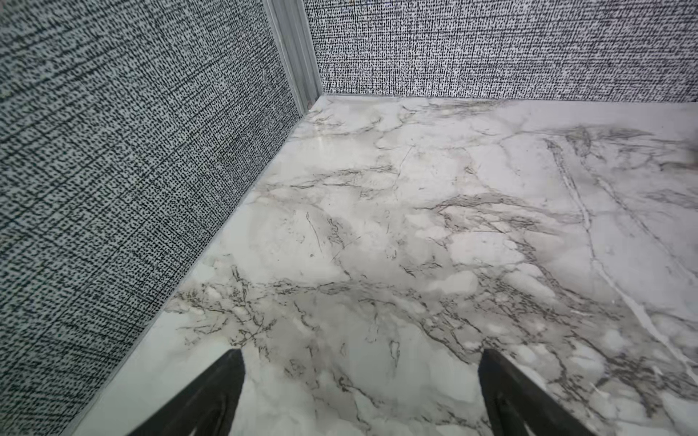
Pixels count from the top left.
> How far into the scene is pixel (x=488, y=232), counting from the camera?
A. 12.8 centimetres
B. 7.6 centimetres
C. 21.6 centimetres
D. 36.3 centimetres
C
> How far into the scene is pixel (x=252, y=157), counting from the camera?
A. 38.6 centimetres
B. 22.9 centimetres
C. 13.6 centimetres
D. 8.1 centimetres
A
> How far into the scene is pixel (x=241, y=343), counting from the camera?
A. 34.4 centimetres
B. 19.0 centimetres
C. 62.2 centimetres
B
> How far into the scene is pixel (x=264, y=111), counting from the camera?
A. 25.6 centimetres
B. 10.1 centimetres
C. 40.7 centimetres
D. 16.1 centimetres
C
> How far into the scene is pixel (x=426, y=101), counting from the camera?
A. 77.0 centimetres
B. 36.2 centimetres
B
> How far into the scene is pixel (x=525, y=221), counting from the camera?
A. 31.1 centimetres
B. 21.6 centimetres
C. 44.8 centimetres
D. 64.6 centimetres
B
